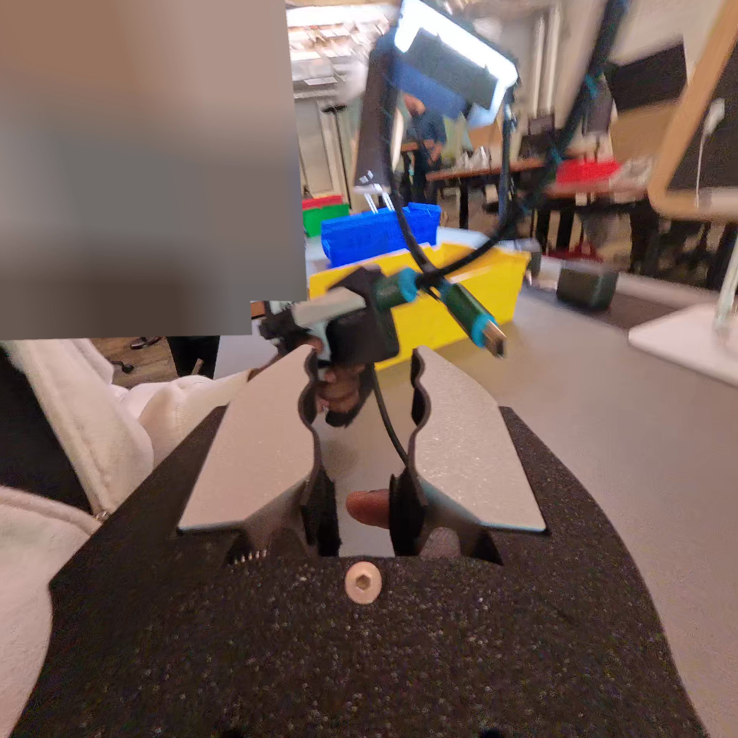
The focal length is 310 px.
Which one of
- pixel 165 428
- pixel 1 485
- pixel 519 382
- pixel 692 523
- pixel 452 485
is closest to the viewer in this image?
pixel 452 485

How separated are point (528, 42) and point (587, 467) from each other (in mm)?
6792

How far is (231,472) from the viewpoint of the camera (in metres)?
0.072

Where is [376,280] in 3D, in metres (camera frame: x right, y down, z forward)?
(0.004, -0.051, 0.177)

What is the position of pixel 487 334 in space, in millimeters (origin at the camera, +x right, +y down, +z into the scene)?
(44, -13, 115)

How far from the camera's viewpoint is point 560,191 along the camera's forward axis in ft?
5.786

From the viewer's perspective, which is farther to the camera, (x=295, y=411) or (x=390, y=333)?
(x=390, y=333)

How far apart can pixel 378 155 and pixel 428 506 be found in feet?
4.213

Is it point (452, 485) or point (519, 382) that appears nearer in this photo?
point (452, 485)

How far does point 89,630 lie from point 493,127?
311.6 centimetres

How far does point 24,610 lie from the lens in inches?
4.65

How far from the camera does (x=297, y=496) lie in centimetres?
6.9

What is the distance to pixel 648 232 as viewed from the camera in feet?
6.126

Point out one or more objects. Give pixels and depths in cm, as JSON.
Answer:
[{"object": "blue bin", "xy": [371, 235], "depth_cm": 76.3}, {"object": "blue collar", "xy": [482, 331], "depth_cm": 11.6}, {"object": "switch", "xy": [361, 333], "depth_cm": 19.5}, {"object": "yellow bin", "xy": [435, 323], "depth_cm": 43.6}]

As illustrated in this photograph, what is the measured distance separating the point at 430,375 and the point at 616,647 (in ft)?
0.242

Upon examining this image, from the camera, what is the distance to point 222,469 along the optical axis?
73mm

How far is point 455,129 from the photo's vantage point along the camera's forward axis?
4.481 m

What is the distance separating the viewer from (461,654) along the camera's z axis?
43 mm
